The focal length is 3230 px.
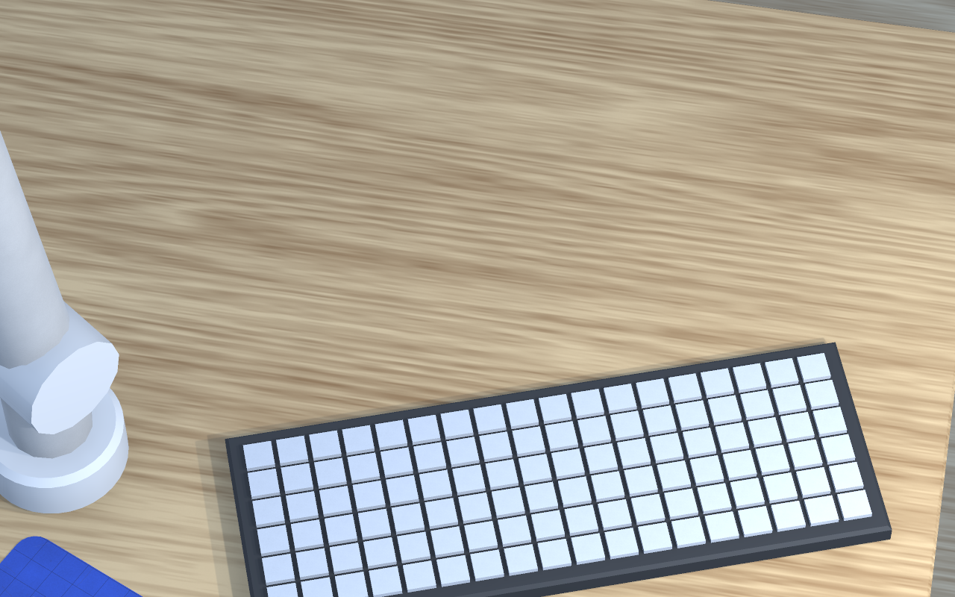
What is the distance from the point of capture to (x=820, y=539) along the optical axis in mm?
1799

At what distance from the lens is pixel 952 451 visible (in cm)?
279.2

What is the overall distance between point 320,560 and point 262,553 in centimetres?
3.2

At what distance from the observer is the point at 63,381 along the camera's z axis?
1.740 m

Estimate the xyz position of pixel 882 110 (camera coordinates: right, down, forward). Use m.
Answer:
(0.250, -0.116, 1.994)

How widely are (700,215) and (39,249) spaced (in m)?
0.454

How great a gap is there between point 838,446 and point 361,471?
27.0 cm

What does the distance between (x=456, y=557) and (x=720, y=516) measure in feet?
0.491

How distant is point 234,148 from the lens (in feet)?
6.504

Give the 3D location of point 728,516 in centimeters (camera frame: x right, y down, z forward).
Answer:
(14.0, 12.1, 180.4)

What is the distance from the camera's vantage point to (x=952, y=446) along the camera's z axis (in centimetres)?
279.4

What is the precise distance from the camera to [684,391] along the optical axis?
185.3cm

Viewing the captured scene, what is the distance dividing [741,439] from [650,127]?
0.245 meters

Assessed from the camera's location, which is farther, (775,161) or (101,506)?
(775,161)

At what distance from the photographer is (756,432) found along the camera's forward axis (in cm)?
183.6

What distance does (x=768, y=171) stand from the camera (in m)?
1.967

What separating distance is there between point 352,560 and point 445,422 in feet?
0.341

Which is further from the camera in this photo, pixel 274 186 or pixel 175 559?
pixel 274 186

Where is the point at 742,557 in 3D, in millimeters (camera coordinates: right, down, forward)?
(148, 144, 1797)

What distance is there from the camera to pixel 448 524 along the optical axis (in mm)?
1804

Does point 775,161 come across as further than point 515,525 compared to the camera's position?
Yes
